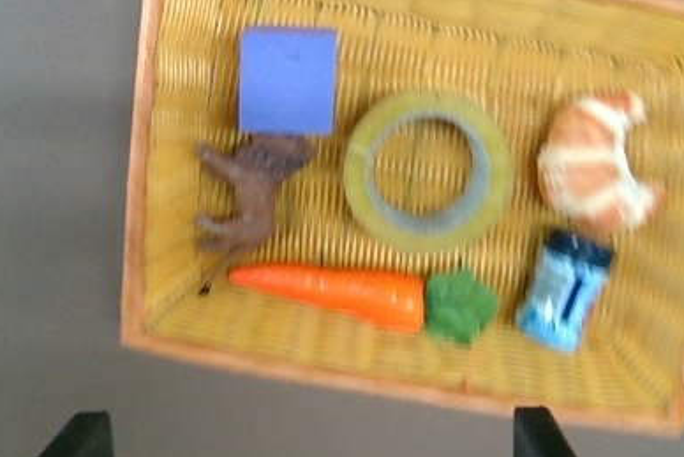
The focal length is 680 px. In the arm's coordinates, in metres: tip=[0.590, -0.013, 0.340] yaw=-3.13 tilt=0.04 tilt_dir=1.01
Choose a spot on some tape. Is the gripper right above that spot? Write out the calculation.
Tape: at (452, 228)
Spot straight below the gripper: (349, 190)
Gap right in the picture: about 0.071 m
Gap up in the picture: about -0.028 m
Picture right, in the arm's axes = (cos(yaw), sin(yaw)) = (cos(-3.13), sin(-3.13)) = (-1.000, -0.012)
Picture up, in the arm's axes = (-sin(yaw), cos(yaw)) = (0.012, -1.000)
Move = gap right * picture right + gap up * picture up = 0.071 * (-1.000, -0.012) + (-0.028) * (0.012, -1.000) = (-0.071, 0.027) m
Target = tip + move = (0.590, -0.013) + (-0.071, 0.027) = (0.519, 0.014) m
Distance to move = sqrt((-0.071)^2 + 0.027^2) = 0.076 m
Lined up (within 0.02 m)? 0.076 >= 0.02, so no
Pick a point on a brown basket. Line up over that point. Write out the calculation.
Brown basket: at (519, 39)
Spot straight below the gripper: (349, 190)
Gap right in the picture: about 0.118 m
Gap up in the picture: about 0.102 m
Picture right, in the arm's axes = (cos(yaw), sin(yaw)) = (cos(-3.13), sin(-3.13)) = (-1.000, -0.012)
Picture up, in the arm's axes = (-sin(yaw), cos(yaw)) = (0.012, -1.000)
Move = gap right * picture right + gap up * picture up = 0.118 * (-1.000, -0.012) + 0.102 * (0.012, -1.000) = (-0.117, -0.103) m
Target = tip + move = (0.590, -0.013) + (-0.117, -0.103) = (0.473, -0.116) m
Distance to move = sqrt((-0.117)^2 + (-0.103)^2) = 0.156 m
Already lined up (within 0.02 m)? 0.156 >= 0.02, so no
